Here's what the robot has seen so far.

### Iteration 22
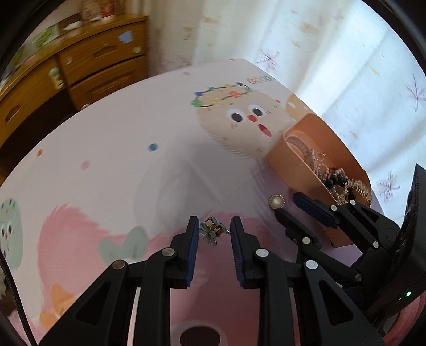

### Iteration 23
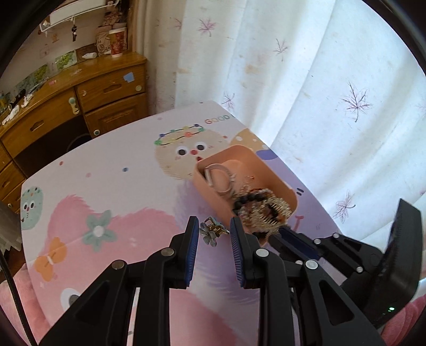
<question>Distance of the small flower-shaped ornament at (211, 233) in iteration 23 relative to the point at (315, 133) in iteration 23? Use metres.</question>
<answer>0.296 metres</answer>
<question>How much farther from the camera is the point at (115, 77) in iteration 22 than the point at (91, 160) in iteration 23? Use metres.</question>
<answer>0.171 metres</answer>
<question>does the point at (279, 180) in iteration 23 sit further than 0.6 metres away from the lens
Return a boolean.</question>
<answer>false</answer>
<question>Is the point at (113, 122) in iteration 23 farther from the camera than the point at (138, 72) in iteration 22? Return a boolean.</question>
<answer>true</answer>
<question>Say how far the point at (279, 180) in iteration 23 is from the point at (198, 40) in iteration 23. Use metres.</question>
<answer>0.432 metres</answer>
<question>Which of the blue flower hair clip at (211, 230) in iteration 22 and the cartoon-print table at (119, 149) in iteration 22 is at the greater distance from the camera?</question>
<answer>the cartoon-print table</answer>
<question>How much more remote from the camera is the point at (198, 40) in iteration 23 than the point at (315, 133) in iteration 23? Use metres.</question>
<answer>0.058 metres</answer>
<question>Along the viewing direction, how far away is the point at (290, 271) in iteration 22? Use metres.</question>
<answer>0.065 metres</answer>
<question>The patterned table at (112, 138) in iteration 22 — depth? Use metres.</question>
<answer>0.175 metres</answer>
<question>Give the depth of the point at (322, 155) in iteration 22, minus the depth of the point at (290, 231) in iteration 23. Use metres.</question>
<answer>0.072 metres</answer>
